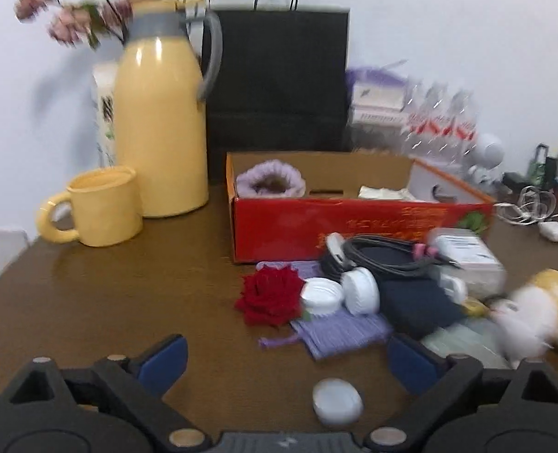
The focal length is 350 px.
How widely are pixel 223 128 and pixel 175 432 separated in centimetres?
56.5

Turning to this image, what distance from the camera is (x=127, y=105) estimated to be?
398 mm

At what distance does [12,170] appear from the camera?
685mm

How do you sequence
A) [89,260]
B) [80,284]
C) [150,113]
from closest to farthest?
[80,284]
[89,260]
[150,113]

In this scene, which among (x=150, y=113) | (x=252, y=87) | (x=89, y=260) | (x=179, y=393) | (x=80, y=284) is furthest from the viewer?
(x=252, y=87)

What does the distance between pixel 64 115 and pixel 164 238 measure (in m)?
0.50

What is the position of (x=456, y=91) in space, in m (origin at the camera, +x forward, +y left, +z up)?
(0.638, -0.382, 0.300)

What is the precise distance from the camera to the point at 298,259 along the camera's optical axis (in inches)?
14.12

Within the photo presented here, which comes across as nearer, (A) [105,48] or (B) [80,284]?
(B) [80,284]

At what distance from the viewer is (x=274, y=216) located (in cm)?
33.3

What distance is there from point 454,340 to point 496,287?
0.489ft

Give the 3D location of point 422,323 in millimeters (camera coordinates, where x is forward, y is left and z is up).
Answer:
(236, -108, -72)

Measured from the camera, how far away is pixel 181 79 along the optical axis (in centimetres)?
40.6

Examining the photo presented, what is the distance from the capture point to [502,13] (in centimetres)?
55.4

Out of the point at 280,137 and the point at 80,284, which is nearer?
the point at 80,284

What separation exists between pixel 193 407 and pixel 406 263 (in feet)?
0.74

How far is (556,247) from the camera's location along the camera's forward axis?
0.43 m

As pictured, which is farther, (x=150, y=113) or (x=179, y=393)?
(x=150, y=113)

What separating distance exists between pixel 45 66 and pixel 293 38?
0.57 meters

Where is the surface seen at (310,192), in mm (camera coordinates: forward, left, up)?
(565, -52, 56)

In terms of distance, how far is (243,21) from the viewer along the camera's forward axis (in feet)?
1.67

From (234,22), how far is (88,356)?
0.53 meters

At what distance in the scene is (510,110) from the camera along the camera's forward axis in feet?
2.14
